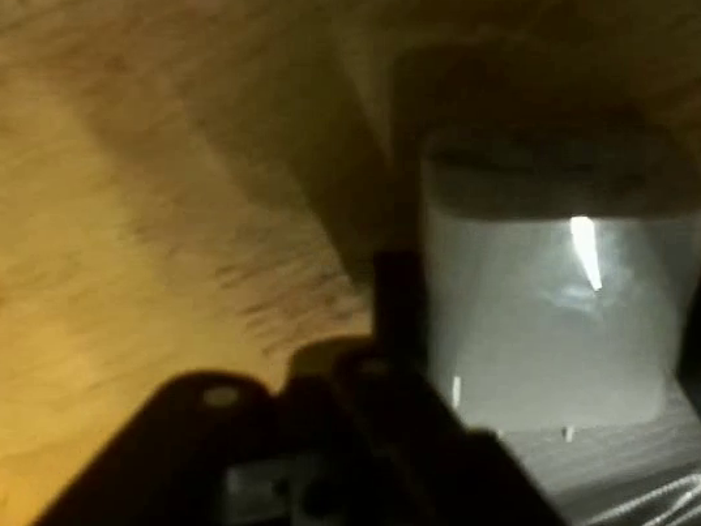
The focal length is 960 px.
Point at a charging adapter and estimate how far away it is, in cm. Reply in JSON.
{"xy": [560, 329], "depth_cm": 14.3}
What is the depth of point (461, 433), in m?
0.10
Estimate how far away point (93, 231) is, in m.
0.17
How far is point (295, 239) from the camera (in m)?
0.17
